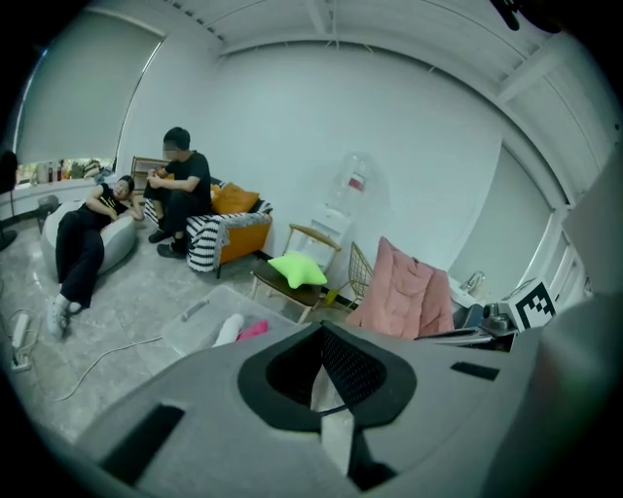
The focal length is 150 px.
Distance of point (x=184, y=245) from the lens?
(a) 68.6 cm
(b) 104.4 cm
b
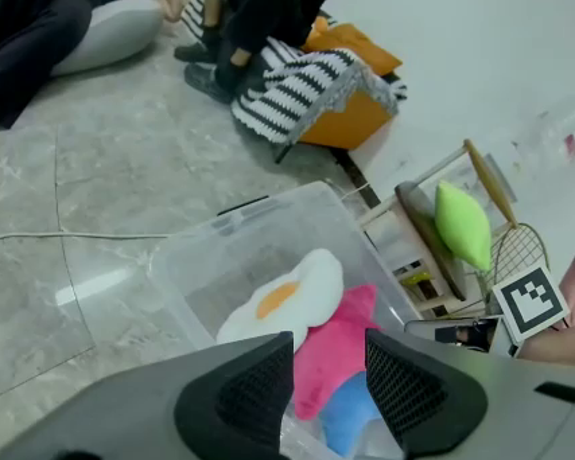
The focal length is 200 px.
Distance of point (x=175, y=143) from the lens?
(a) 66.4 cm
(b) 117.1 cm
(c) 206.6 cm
a
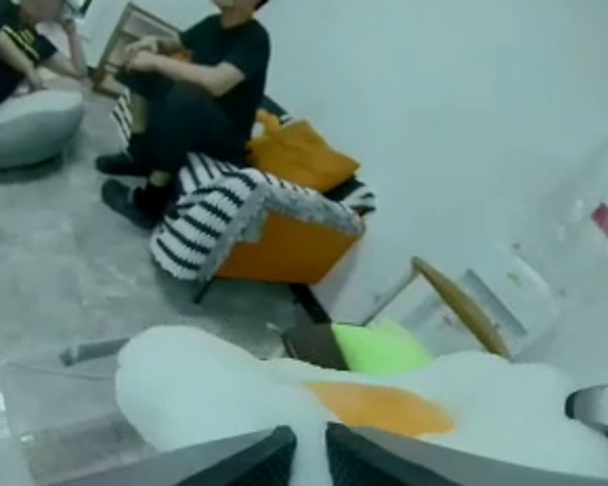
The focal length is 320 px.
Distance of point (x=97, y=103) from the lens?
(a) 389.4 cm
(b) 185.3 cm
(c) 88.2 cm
b
